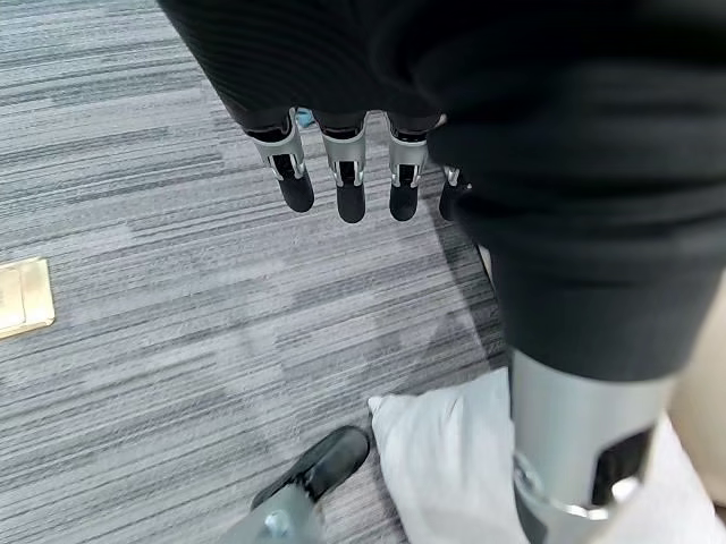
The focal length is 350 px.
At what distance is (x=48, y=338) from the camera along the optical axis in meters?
0.57

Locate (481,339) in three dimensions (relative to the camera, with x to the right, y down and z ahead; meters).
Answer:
(0.214, 0.091, 0.687)

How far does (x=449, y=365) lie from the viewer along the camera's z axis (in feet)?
2.17

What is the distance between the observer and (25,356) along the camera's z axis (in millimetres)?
559

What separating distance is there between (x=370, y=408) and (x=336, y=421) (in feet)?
0.20

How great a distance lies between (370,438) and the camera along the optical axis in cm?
59.9

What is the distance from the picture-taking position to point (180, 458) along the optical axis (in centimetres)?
55.9

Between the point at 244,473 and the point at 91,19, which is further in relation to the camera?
the point at 91,19

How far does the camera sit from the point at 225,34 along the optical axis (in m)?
0.07

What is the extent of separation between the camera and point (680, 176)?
0.156ft

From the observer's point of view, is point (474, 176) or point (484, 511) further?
point (484, 511)

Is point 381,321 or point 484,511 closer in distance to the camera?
point 484,511

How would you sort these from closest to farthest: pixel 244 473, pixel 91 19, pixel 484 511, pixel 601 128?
1. pixel 601 128
2. pixel 484 511
3. pixel 244 473
4. pixel 91 19

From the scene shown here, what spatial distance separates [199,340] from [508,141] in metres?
0.64

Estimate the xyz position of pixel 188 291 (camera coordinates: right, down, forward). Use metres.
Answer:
(-0.317, -0.001, 0.620)

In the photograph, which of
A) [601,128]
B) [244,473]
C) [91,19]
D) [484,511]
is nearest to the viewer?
[601,128]

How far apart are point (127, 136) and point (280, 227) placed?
34.4 cm

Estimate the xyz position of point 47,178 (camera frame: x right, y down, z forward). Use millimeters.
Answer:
(-584, -206, 639)

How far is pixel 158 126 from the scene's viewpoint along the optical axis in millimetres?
700

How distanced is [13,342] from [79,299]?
0.368 feet

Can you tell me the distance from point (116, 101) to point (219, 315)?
0.49 meters

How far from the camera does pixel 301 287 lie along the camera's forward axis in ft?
2.14

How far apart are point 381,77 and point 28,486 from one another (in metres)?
0.76
